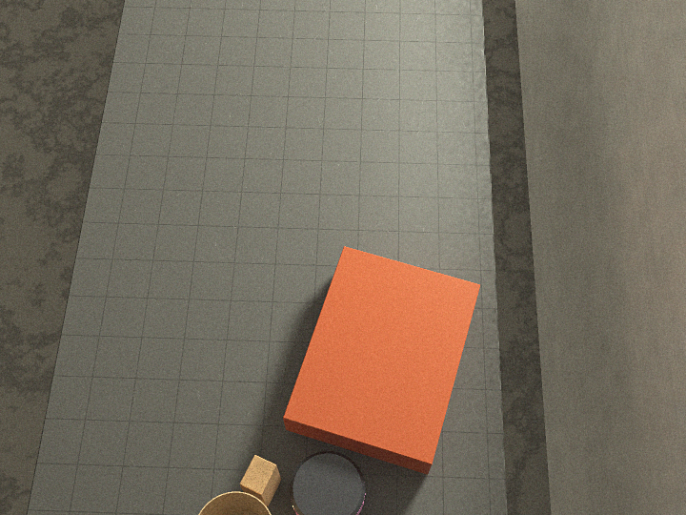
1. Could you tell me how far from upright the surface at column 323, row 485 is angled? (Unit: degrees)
90
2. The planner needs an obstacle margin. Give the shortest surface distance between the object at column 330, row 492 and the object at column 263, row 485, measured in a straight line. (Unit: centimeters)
1.4
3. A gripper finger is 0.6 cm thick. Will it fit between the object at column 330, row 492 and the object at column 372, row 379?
Yep
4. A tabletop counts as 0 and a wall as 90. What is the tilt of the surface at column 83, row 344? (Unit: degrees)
0
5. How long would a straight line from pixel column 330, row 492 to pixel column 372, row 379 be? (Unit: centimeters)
13.5
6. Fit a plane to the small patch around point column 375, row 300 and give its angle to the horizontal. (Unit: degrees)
0
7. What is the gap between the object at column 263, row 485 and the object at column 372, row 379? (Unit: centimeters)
5.4
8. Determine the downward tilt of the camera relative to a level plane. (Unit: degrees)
64
